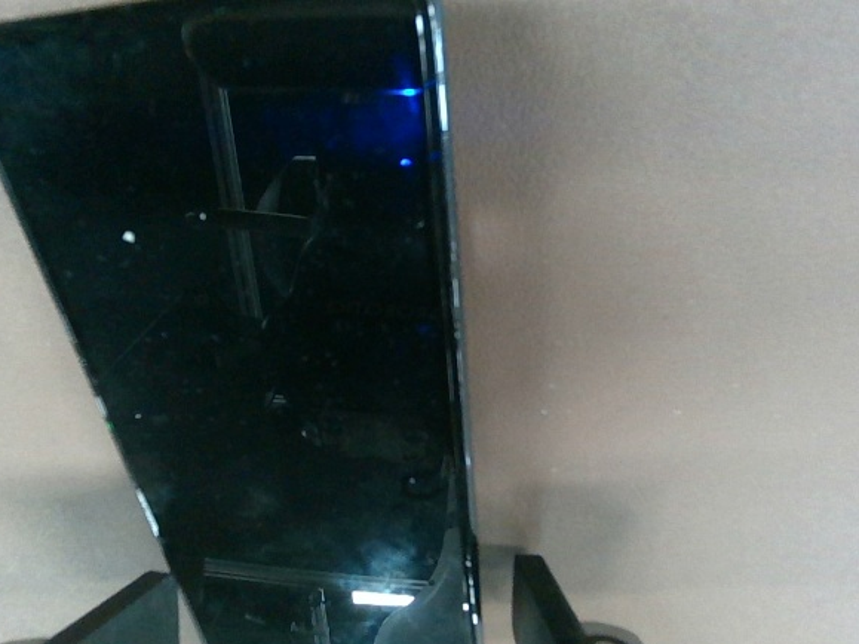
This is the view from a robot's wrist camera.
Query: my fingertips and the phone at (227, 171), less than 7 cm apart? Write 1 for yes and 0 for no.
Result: 0
